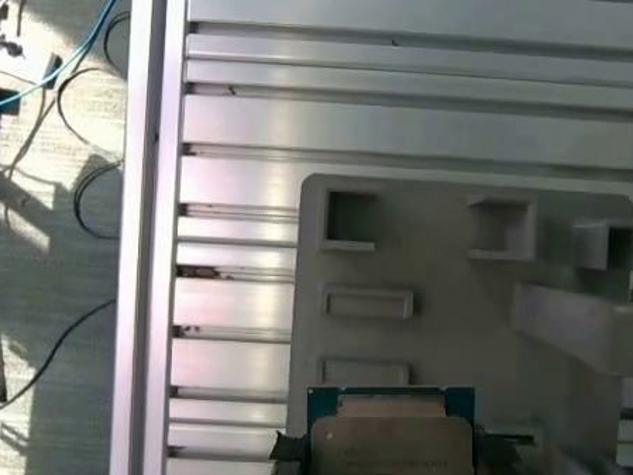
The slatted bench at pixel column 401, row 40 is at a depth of 0.369 metres.
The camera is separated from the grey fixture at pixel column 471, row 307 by 0.354 metres.
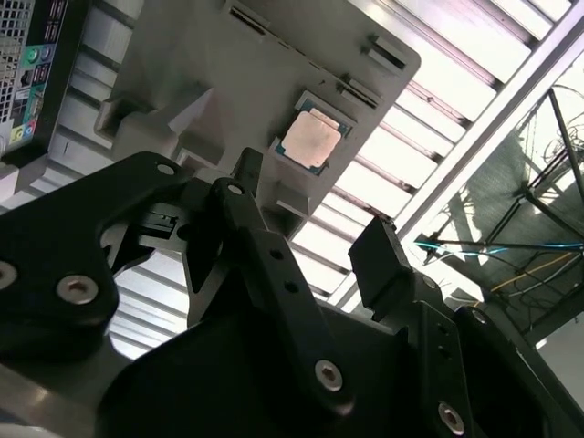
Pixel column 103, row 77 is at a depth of 0.315 metres.
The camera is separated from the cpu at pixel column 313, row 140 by 0.320 metres.
